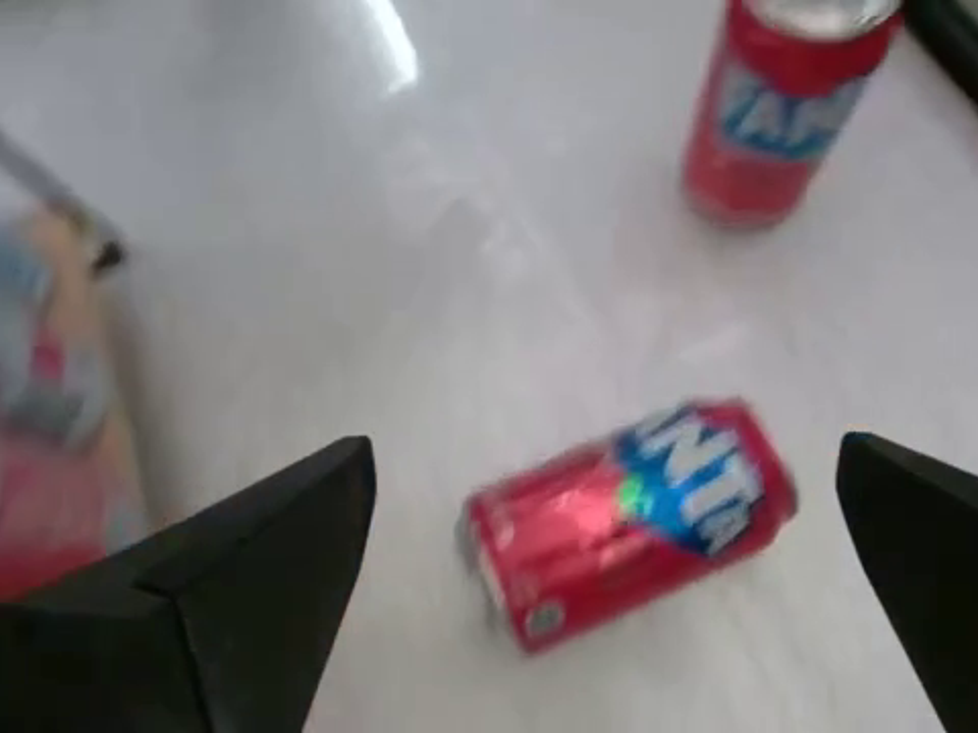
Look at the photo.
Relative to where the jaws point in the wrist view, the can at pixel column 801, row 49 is 0.08 m up.
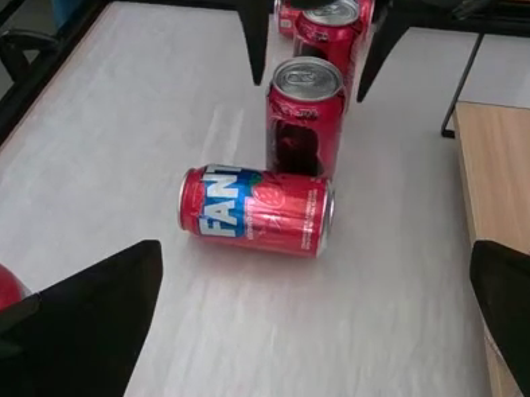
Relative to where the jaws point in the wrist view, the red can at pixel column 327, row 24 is 0.05 m up.
